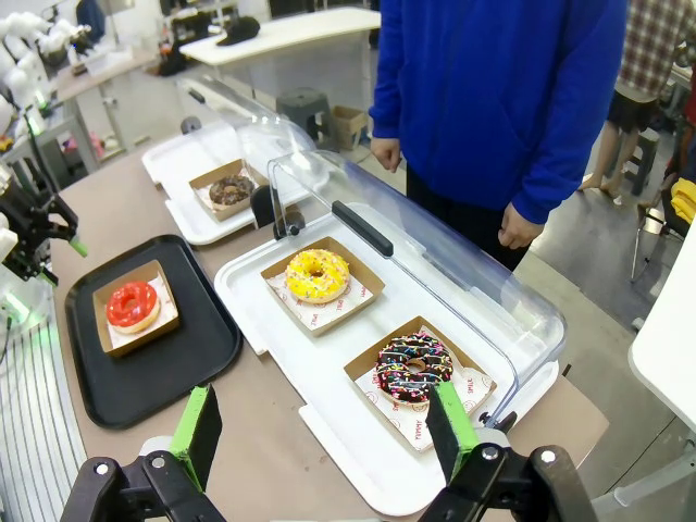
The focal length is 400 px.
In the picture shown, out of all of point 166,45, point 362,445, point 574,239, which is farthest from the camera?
point 166,45

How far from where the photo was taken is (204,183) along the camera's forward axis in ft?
2.768

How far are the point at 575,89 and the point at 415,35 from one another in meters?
0.263

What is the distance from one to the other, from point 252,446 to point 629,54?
1.945 m

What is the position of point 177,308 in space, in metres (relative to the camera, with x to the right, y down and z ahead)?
(-0.281, 0.060, 0.639)

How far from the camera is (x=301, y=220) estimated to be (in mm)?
702

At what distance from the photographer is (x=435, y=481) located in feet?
1.268

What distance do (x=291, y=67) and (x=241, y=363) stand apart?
1.965 m

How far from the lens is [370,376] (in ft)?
1.630

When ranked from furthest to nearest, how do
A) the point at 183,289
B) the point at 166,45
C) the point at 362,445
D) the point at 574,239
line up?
the point at 166,45 > the point at 574,239 > the point at 183,289 > the point at 362,445

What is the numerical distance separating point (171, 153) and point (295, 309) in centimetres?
69.9

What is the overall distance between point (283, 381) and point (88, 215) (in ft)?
2.374

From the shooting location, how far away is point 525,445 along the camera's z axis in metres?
0.432

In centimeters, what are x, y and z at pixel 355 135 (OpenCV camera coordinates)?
(7.5, -80.8, 222.9)

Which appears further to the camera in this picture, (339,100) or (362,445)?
(339,100)

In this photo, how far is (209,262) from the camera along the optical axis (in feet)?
2.369

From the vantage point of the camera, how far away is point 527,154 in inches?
21.11

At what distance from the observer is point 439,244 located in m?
0.612

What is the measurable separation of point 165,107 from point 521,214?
308.3cm

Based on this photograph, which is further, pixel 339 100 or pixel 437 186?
pixel 339 100

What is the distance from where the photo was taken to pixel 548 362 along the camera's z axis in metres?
0.470

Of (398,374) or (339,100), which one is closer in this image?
(398,374)

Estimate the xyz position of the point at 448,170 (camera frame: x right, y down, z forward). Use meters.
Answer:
(0.180, -0.175, 0.640)
